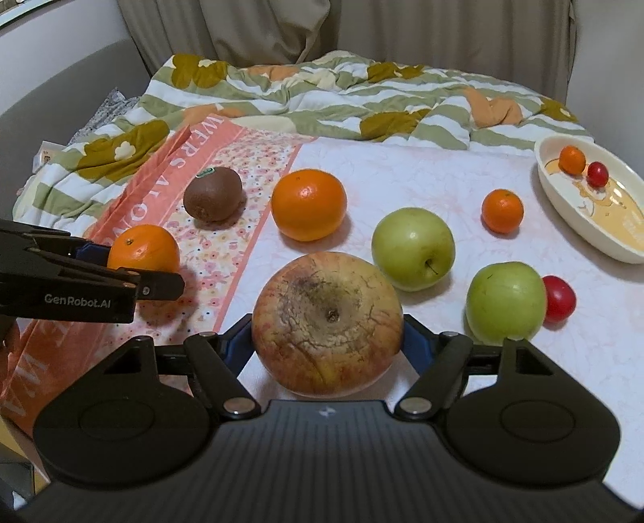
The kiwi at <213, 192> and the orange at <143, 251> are 0.090 m apart.
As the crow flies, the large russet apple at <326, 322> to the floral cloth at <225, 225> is 0.184 m.
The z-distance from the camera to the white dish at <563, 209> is 0.205 m.
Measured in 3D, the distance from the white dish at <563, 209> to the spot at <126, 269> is 0.339 m.
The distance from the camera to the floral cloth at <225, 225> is 0.262 m.
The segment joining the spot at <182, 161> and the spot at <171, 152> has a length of 0.021 m.
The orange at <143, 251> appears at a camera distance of 0.171 m.
